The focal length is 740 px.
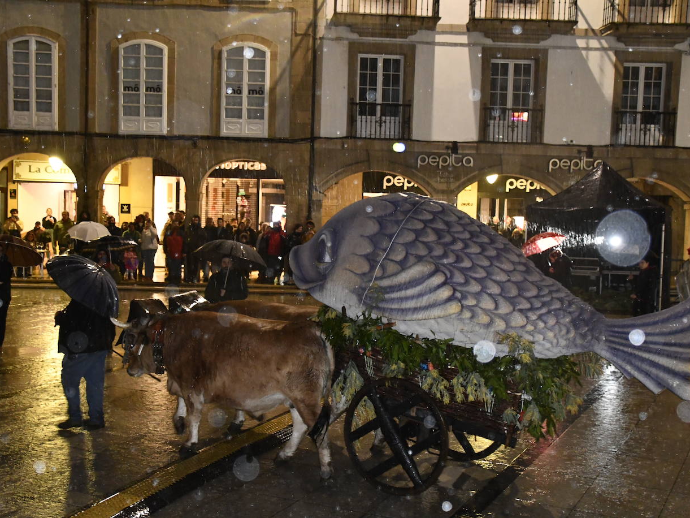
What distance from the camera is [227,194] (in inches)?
982

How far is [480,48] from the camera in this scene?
22.1 meters

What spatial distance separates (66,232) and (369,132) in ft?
30.3

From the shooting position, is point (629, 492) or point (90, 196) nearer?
point (629, 492)

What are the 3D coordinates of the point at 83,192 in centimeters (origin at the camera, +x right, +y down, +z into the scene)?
(-799, -203, 2243)

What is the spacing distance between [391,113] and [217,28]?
5828 millimetres

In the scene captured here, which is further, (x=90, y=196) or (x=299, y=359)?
(x=90, y=196)

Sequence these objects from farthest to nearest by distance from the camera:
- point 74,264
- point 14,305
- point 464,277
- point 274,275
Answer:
point 274,275
point 14,305
point 74,264
point 464,277

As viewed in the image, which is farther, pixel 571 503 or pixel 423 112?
pixel 423 112

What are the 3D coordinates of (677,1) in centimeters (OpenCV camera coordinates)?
(1001, -774, 2221)

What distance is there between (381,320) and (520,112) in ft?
60.7

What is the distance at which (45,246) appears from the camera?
20097 mm

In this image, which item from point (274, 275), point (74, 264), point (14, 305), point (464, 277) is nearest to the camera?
point (464, 277)

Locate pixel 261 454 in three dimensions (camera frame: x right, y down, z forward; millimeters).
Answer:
(-749, 1747, 6581)

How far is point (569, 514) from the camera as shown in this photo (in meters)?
5.39

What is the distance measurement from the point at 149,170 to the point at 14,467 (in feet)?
67.3

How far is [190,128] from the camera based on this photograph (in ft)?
74.0

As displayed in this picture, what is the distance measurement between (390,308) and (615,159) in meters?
19.1

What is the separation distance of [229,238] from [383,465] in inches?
568

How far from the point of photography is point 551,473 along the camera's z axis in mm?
6267

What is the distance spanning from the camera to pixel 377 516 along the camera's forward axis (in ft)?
17.3

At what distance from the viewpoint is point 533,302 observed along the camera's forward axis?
204 inches

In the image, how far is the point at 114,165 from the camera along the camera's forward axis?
22.8 meters
